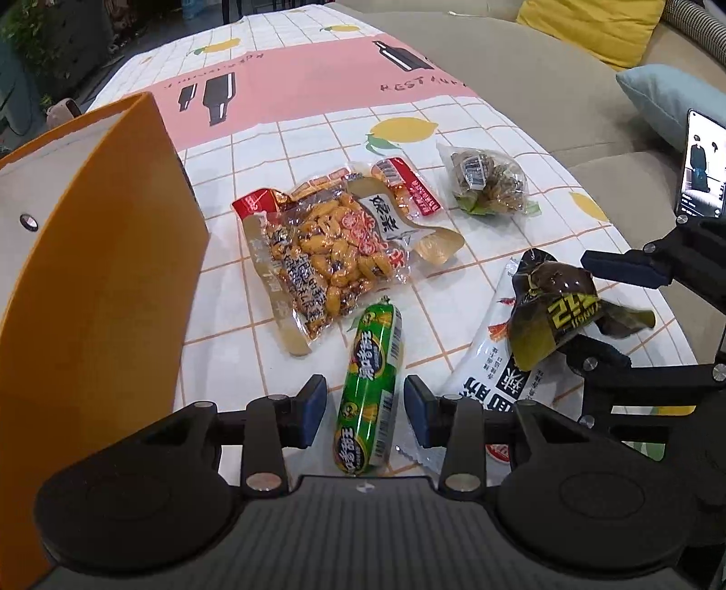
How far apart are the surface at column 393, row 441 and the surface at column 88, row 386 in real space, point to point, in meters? I'd say 0.135 m.
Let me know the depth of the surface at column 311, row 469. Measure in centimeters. I'd say 14.7 cm.
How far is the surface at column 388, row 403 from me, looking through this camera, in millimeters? 143 mm from the camera.
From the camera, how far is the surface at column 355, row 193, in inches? 8.2 in.
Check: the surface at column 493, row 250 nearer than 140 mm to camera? no
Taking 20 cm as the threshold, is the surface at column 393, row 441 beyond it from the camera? no
